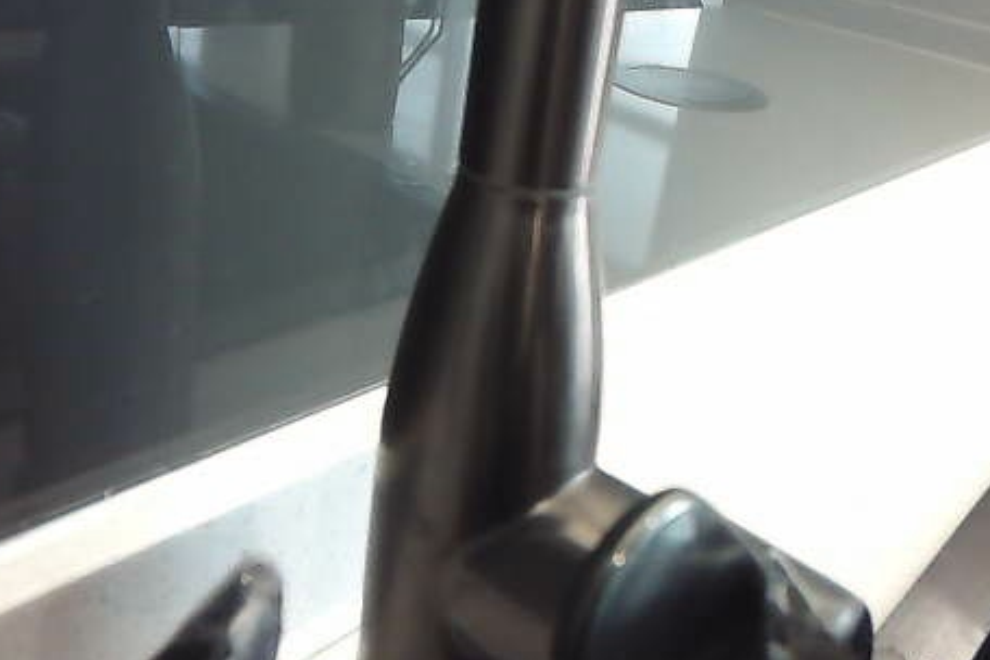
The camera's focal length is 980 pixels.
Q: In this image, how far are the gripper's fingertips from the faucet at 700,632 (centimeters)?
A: 1.9
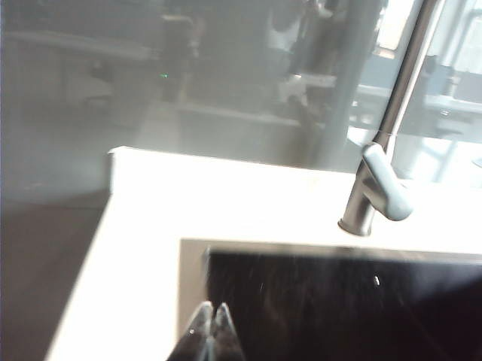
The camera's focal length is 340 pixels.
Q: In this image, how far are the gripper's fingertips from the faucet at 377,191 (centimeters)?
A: 34.8
